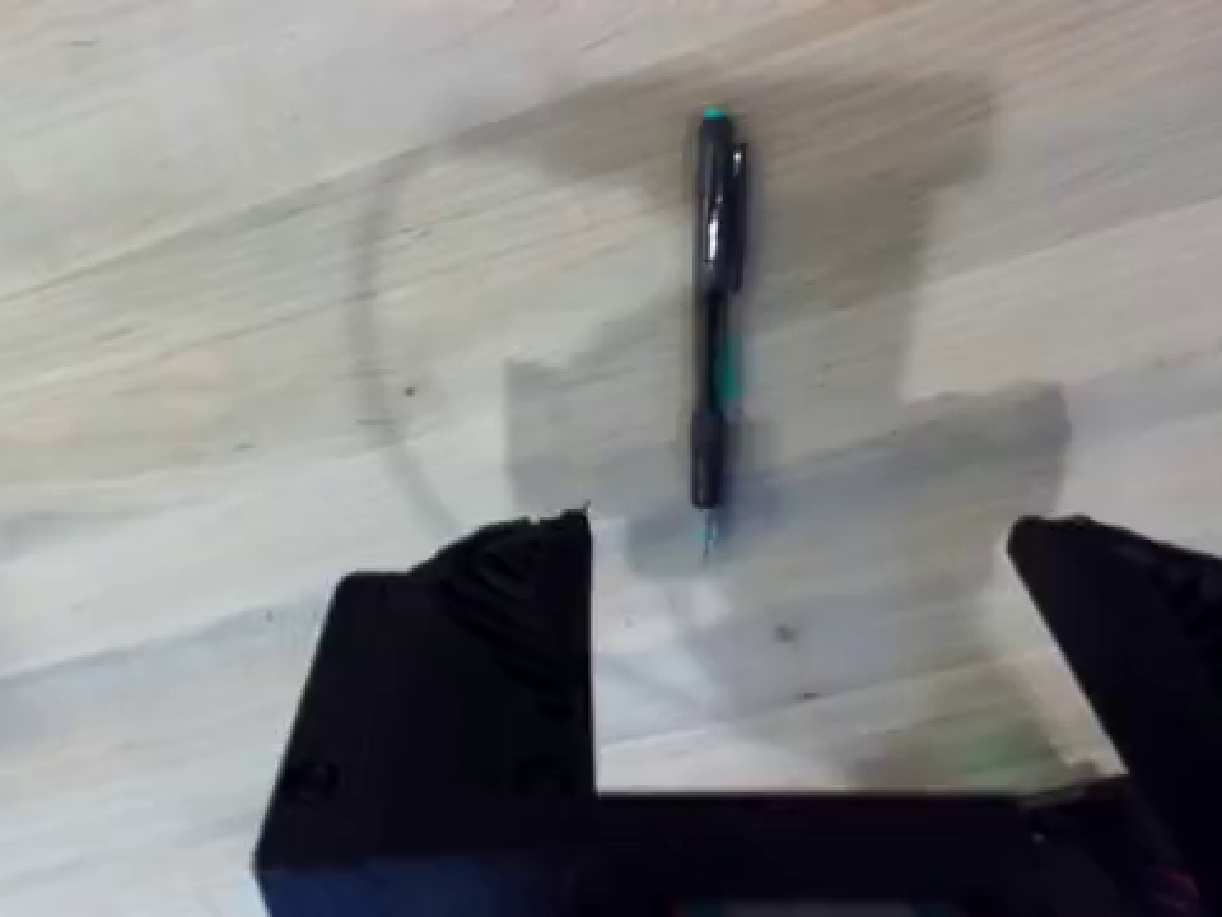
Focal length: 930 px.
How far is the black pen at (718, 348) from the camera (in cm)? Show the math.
Real size ~ 14.5 cm
Endpoints: (715, 541), (722, 111)
Size in the image = sqrt((722 - 715)**2 + (541 - 111)**2) = 430 px
Depth = focal length * real size / size in the image = 930 * 14.5 / 430 = 31.4 cm
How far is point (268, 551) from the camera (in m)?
0.353
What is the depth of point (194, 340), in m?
0.333
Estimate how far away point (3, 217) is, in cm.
32.9
